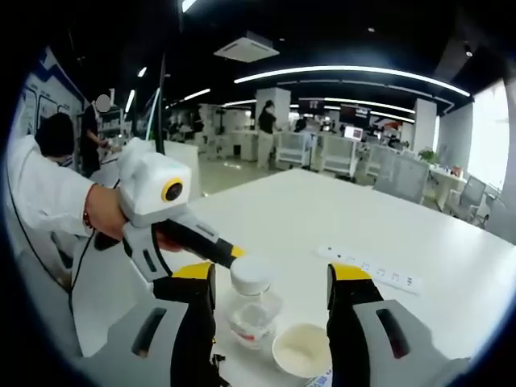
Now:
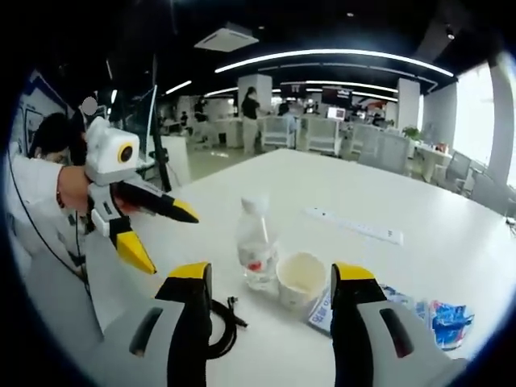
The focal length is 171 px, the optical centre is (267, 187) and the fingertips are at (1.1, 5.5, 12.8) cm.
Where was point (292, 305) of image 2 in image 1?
[287, 373]
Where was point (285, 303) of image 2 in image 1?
[280, 369]
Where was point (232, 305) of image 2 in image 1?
[218, 363]
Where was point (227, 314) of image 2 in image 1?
[212, 371]
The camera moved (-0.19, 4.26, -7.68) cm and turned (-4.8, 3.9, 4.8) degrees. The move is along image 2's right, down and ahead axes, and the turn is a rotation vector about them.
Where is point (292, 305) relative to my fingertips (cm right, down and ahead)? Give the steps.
In image 1: (287, 373)
Lens distortion: too large to triangulate
Depth by eye ≈ 20.7 cm
Right of the camera ≈ 3.6 cm
Down from the camera ≈ 17.3 cm
Offset = (right, down, depth) − fingertips = (3.6, 17.3, 20.7) − (1.1, 5.5, 12.8) = (2.5, 11.8, 7.9) cm
Between the fingers? no
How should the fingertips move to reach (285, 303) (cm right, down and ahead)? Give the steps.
In image 1: (280, 369)
Lens distortion: too large to triangulate
Depth by eye ≈ 21.4 cm
Right of the camera ≈ 2.7 cm
Down from the camera ≈ 17.5 cm
Offset = (right, down, depth) − fingertips = (2.7, 17.5, 21.4) − (1.1, 5.5, 12.8) = (1.6, 12.0, 8.6) cm
Between the fingers? no
